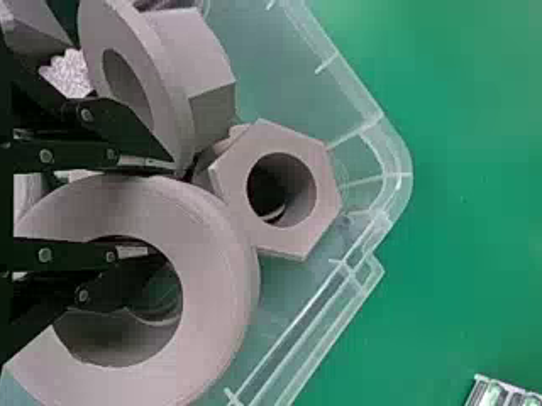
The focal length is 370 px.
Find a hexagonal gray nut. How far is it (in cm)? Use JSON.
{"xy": [271, 154], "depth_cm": 25.0}
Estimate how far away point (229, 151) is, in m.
0.229
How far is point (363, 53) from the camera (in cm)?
42.8
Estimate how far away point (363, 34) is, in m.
0.431
